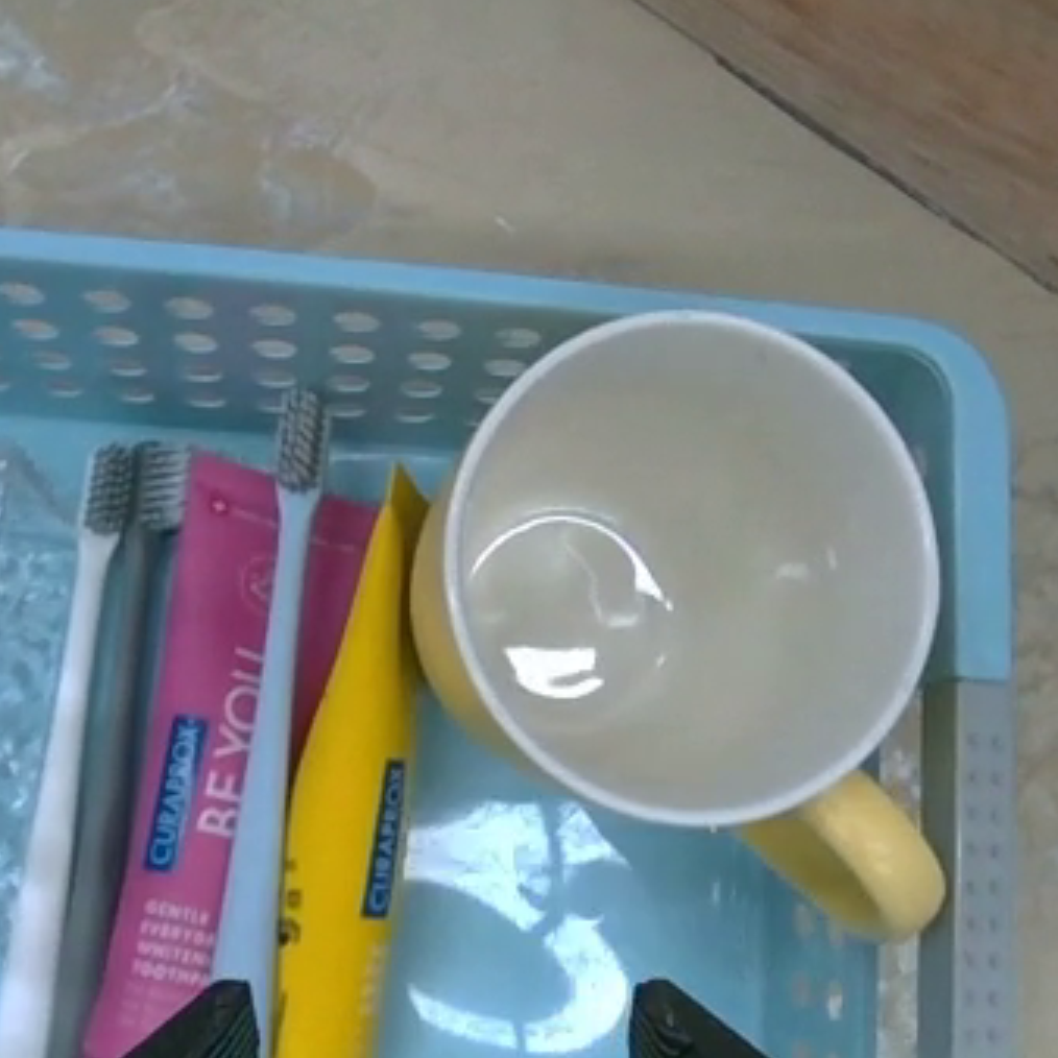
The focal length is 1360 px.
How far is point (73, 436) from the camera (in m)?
0.303
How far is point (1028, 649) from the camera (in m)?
0.330
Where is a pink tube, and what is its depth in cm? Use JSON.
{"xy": [223, 549], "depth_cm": 28.9}
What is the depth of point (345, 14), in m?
0.326
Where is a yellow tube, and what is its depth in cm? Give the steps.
Pixel: (345, 824)
Edges: (290, 835), (402, 846)
Span in pixels = sqrt((402 - 290)^2 + (846 - 835)^2) = 113 px
Real span: about 2.3 cm
Distance from the camera = focal length * real span / span in pixels = 1360 * 2.3 / 113 = 27.7 cm
